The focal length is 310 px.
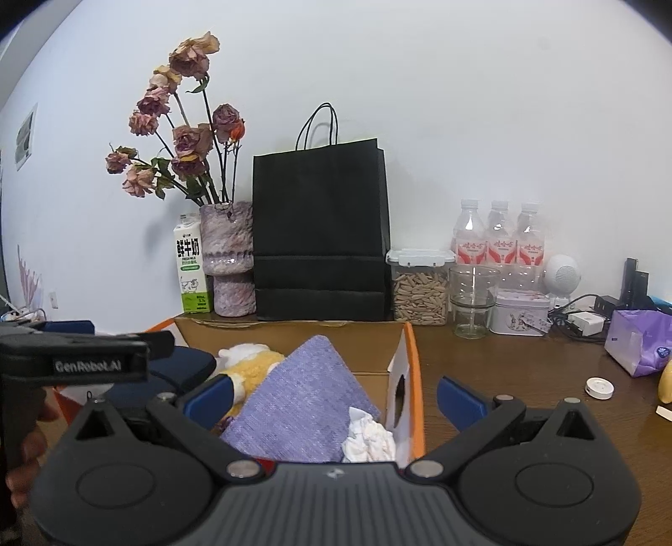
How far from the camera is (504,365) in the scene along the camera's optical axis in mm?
378

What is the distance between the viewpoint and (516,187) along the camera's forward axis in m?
0.523

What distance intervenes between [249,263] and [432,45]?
62.1cm

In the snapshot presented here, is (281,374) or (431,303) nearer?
(281,374)

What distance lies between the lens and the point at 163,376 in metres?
0.255

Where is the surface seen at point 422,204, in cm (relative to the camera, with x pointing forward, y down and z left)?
(59.1, -19.7, -17.0)

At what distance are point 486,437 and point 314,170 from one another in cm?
53.9

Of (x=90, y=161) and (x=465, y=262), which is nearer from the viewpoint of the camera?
(x=465, y=262)

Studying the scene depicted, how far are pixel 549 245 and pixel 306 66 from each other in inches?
26.00

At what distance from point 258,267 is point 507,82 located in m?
0.658

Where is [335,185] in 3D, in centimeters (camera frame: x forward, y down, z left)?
(51.9, -20.5, 0.3)

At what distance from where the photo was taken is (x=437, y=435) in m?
0.265

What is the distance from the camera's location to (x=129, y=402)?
0.216 m

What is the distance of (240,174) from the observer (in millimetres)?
673

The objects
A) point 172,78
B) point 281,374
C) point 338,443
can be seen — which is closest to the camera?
point 338,443

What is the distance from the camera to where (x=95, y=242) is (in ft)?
2.942

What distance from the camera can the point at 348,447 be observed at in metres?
0.211

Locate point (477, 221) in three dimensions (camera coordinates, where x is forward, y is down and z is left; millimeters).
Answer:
(534, -153, -263)

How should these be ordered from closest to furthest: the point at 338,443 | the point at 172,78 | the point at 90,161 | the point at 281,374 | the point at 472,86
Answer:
the point at 338,443 → the point at 281,374 → the point at 172,78 → the point at 472,86 → the point at 90,161

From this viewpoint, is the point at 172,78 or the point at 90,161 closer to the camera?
the point at 172,78

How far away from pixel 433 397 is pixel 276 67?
75.1 centimetres

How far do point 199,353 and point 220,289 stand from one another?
361 millimetres

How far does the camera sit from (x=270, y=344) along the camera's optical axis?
1.302 ft
